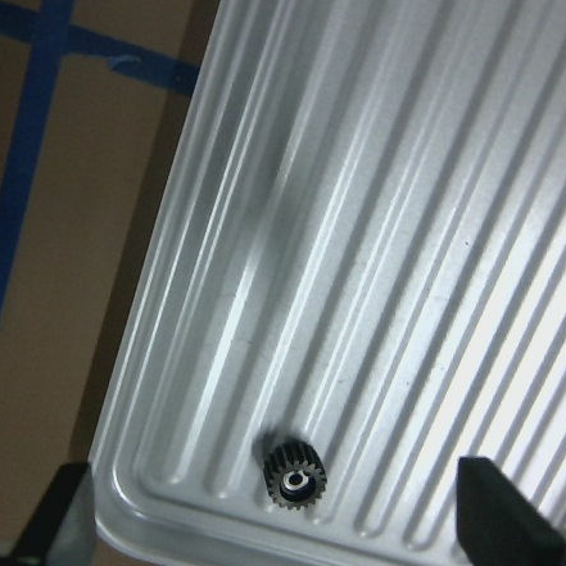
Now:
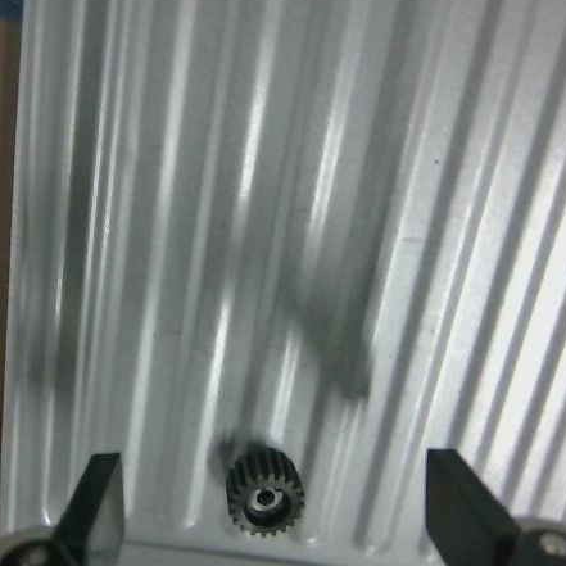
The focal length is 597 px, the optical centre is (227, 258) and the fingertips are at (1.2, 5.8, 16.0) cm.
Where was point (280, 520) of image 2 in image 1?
[305, 498]
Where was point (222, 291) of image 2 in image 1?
[290, 314]
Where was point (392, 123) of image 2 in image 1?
[439, 210]
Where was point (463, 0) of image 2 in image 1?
[506, 132]
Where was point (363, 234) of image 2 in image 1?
[404, 288]
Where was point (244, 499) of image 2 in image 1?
[280, 478]
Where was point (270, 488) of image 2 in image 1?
[300, 472]
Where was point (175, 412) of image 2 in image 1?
[234, 403]
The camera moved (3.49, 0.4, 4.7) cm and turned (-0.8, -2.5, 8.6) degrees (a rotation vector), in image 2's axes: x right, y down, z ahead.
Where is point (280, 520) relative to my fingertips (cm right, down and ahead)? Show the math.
Match in image 1: (305, 498)
Lens distortion: small
Corrected for the turn = (305, 498) rotated by (0.8, 2.5, -8.6) degrees = (366, 474)
Disparity in x = 366 − 280 = 86 px
Pixels from centre = 366 − 227 = 139 px
Depth = (focal length × move right − pixels from centre × move ahead) / disparity = (597 × 3.49 − 139 × 4.7) / 86 = (2083.53 − 653.3) / 86 = 1430.23 / 86 = 16.6 cm
Right of the camera = (x − centre x) × depth / focal length = (280 − 227) × 16.6 / 597 = 1.5 cm
Down from the camera = (y − centre y) × depth / focal length = (520 − 258) × 16.6 / 597 = 7.3 cm
From the fingertips = (right, down, depth) − fingertips = (1.5, 7.3, 16.6) − (1.2, 5.8, 16.0) = (0.3, 1.5, 0.6) cm
Between the fingers? maybe
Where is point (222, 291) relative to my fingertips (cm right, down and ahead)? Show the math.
Match in image 1: (290, 314)
Lens distortion: small
Corrected for the turn = (290, 314) rotated by (0.8, 2.5, -8.6) degrees = (323, 294)
Disparity in x = 323 − 222 = 101 px
Pixels from centre = 323 − 227 = 96 px
Depth = (focal length × move right − pixels from centre × move ahead) / disparity = (597 × 3.49 − 96 × 4.7) / 101 = (2083.53 − 451.2) / 101 = 1632.33 / 101 = 16.2 cm
Right of the camera = (x − centre x) × depth / focal length = (222 − 227) × 16.2 / 597 = -0.1 cm
Down from the camera = (y − centre y) × depth / focal length = (291 − 258) × 16.2 / 597 = 0.9 cm
From the fingertips = (right, down, depth) − fingertips = (-0.1, 0.9, 16.2) − (1.2, 5.8, 16.0) = (-1.3, -4.9, 0.2) cm
Between the fingers? no
